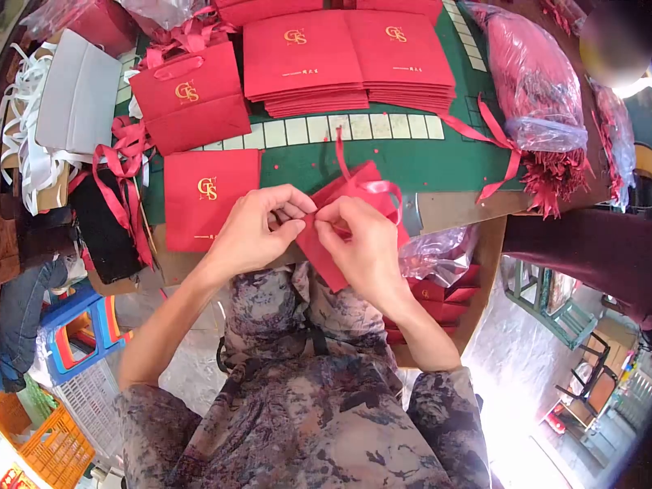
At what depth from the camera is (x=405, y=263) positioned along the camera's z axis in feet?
2.49

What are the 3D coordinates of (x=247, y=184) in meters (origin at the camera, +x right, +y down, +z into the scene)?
(-0.101, -0.078, 0.312)

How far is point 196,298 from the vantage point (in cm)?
22.8

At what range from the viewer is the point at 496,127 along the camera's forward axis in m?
0.33

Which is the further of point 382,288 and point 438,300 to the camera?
point 438,300

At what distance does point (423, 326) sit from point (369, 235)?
0.14m

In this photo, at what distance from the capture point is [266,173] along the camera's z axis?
333mm

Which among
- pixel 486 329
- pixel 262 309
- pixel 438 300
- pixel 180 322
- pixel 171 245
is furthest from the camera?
pixel 486 329

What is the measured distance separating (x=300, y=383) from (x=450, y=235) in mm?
581

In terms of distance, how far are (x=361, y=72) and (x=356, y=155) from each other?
12.1cm

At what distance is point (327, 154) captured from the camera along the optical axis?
0.34m

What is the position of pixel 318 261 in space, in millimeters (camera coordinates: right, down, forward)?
(-10, 22, 334)

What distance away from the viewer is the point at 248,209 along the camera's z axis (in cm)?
23.8

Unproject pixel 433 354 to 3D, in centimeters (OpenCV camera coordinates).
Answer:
(15.3, 15.1, 30.3)

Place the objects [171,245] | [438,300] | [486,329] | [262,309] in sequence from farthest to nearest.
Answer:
[486,329], [438,300], [262,309], [171,245]

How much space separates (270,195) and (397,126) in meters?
0.22

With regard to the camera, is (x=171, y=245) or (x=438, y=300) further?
(x=438, y=300)

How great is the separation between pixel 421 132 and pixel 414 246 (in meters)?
0.44

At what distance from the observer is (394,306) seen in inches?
10.41

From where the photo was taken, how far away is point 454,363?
31.9cm

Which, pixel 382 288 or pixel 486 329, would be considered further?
pixel 486 329

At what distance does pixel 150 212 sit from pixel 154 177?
57mm

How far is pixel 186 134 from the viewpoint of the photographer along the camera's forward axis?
0.930ft
